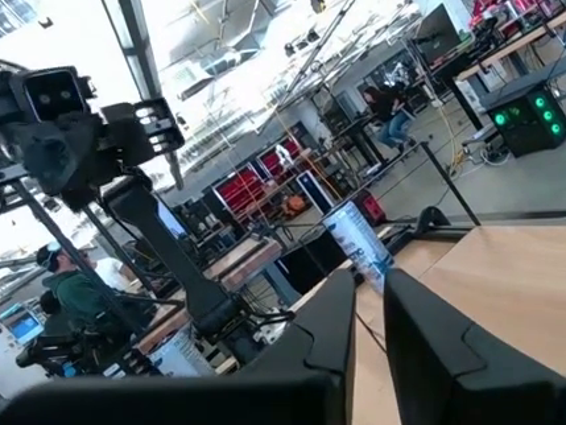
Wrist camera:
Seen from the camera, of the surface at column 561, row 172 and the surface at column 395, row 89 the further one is the surface at column 395, row 89.
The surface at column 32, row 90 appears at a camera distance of 0.41 m.
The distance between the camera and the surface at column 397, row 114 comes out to 4.17 m.
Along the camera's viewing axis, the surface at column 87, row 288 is 2.57 m out.
